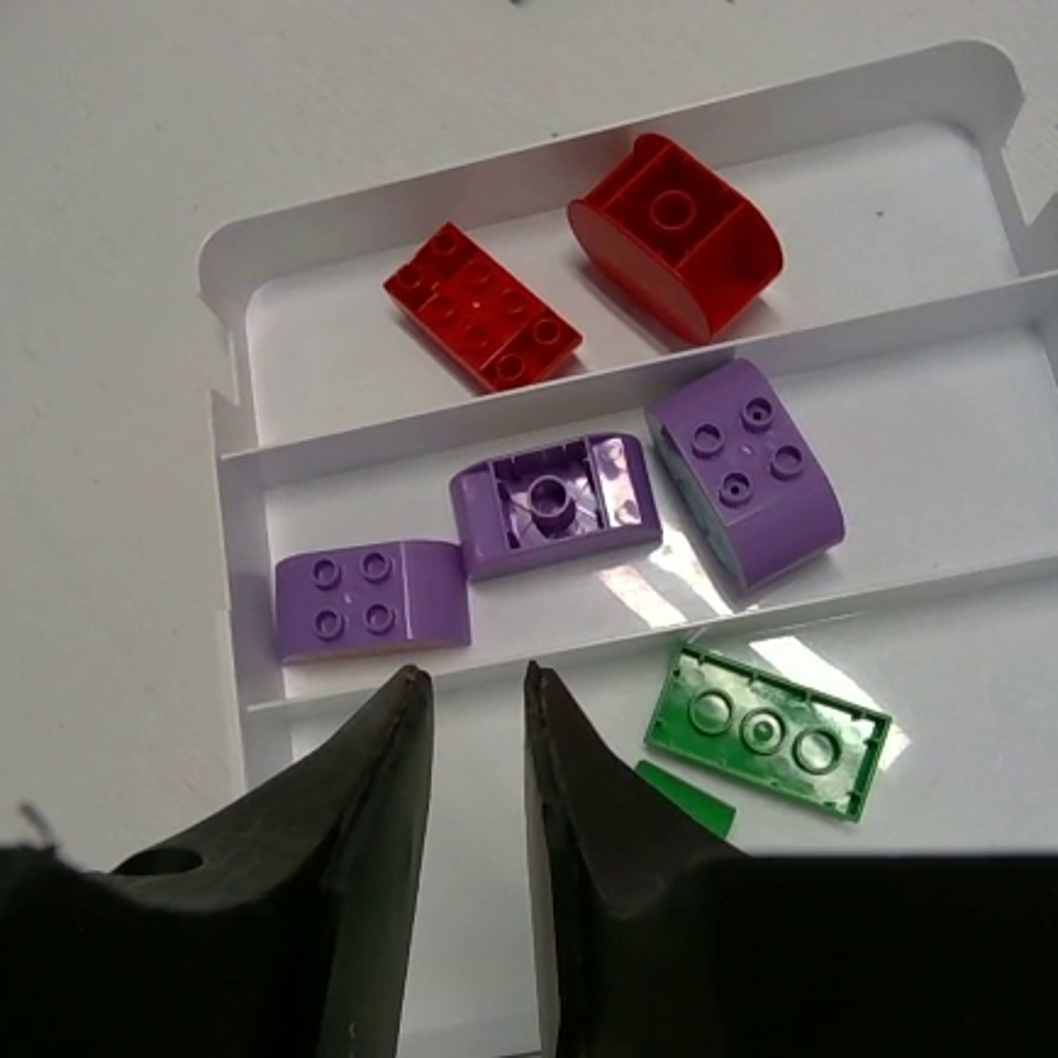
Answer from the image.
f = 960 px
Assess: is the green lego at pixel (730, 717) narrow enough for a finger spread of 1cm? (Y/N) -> N
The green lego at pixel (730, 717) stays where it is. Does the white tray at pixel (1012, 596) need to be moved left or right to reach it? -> left
